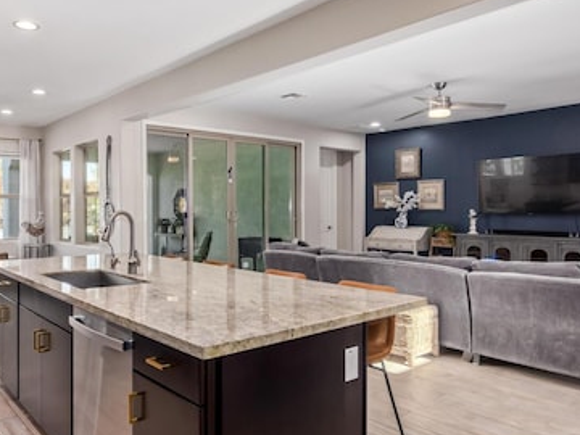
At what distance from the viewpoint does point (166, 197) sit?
20.9 ft

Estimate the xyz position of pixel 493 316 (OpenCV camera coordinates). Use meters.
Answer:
(1.49, 0.74, 3.99)

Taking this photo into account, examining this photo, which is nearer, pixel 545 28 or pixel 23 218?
pixel 545 28

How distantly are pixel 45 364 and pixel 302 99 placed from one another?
4523 mm

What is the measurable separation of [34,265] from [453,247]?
6.40 metres

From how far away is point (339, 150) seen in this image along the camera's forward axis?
29.6ft

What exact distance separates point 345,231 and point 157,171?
416 centimetres

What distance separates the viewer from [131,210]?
219 inches

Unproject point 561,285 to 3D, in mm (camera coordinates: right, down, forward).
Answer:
(1817, 462, 3693)

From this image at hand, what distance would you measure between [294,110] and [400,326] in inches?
144

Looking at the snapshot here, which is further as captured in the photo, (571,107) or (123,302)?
(571,107)

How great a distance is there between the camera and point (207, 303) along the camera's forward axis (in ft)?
6.51

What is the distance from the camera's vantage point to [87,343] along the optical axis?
2.00m

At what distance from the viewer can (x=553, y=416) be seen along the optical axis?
3205 millimetres

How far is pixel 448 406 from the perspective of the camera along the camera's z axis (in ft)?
10.7

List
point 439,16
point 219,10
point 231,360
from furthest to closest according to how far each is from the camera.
1. point 219,10
2. point 439,16
3. point 231,360

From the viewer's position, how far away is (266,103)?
642cm

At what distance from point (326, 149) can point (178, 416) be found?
756cm

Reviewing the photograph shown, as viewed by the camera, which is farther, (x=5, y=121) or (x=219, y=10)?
(x=5, y=121)

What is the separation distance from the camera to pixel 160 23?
11.3 ft

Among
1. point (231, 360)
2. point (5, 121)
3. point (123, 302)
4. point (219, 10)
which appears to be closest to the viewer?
point (231, 360)

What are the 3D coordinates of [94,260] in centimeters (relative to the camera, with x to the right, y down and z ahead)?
(-139, 30, 342)

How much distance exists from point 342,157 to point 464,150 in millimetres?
2086
